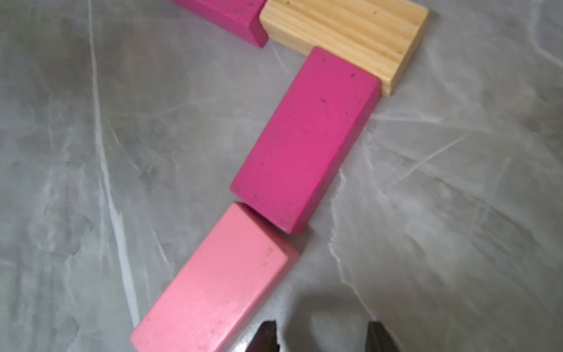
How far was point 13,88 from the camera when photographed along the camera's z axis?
175 mm

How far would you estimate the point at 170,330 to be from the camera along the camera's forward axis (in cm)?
10.4

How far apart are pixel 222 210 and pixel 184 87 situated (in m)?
0.058

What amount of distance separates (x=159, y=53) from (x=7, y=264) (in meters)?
0.120

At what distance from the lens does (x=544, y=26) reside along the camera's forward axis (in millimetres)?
91

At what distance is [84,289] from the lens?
13.8 cm

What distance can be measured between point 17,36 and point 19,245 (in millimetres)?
110

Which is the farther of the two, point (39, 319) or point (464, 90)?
point (39, 319)

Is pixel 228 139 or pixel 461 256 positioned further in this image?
pixel 228 139

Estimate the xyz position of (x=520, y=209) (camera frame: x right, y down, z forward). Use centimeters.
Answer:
(8.3, 1.1, 8.5)

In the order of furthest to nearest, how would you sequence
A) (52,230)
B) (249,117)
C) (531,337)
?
(52,230) > (249,117) > (531,337)

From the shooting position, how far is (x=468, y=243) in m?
0.089

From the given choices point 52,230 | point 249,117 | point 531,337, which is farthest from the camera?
point 52,230

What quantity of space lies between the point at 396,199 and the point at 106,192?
0.430ft

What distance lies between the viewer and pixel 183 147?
0.134m

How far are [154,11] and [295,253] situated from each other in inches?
5.31

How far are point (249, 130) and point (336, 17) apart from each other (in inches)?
2.16

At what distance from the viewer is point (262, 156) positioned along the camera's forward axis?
4.09 inches

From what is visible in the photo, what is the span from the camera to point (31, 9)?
0.599ft

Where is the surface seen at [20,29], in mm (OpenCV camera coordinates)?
(-145, -77, 182)

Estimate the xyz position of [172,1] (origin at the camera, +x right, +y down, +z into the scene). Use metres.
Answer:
(-0.053, -0.082, 0.151)

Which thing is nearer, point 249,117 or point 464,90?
point 464,90

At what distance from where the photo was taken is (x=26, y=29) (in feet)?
0.594
